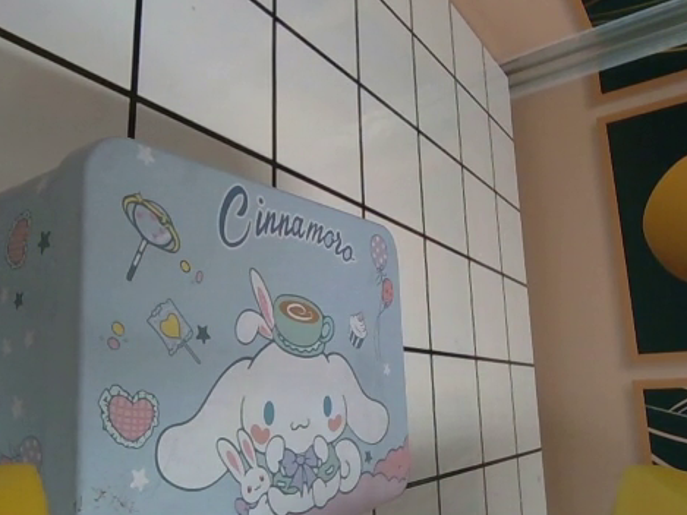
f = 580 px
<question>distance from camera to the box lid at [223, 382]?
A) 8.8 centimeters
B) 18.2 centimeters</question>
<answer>B</answer>
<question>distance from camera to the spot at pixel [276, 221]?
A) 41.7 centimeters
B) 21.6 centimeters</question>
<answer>B</answer>
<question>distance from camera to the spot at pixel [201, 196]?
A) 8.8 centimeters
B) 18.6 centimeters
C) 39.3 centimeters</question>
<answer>B</answer>
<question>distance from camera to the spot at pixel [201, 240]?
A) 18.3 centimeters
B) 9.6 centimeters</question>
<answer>A</answer>
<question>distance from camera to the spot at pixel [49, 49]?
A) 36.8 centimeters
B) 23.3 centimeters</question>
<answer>B</answer>
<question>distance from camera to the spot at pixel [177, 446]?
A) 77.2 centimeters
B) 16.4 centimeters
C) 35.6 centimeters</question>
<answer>B</answer>
